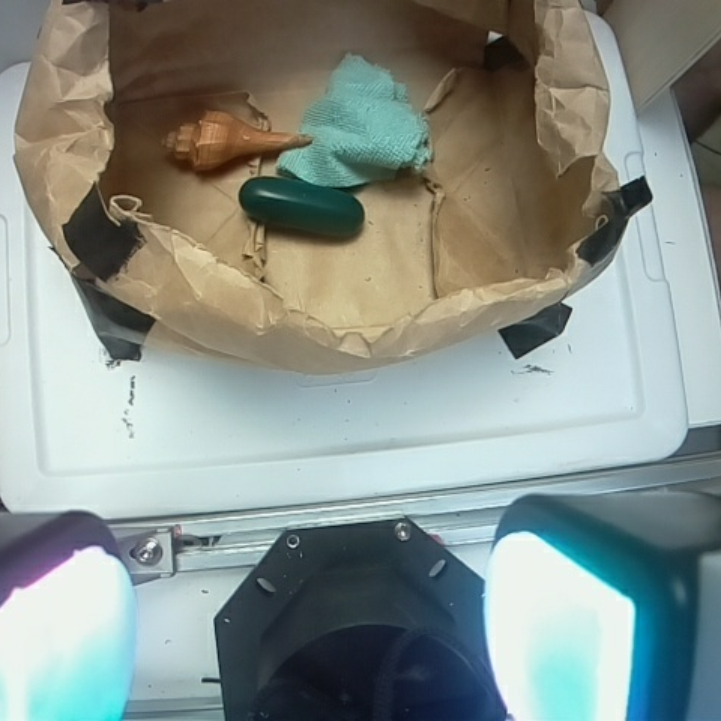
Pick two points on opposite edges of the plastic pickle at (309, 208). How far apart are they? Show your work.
Physical size ≈ 7.2 cm
Edge pixels: (240, 195), (364, 220)
Size in the image = √((364 - 240)² + (220 - 195)²) = 126 px
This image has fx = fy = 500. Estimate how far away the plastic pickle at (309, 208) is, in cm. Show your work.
Distance = focal length · physical size / size in the image = 500 · 7.2 / 126 = 28.6 cm
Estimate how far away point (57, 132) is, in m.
0.202
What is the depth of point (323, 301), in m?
0.294
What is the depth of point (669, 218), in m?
0.294
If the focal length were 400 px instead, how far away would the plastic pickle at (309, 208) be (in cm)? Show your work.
Distance = focal length · physical size / size in the image = 400 · 7.2 / 126 = 22.9 cm
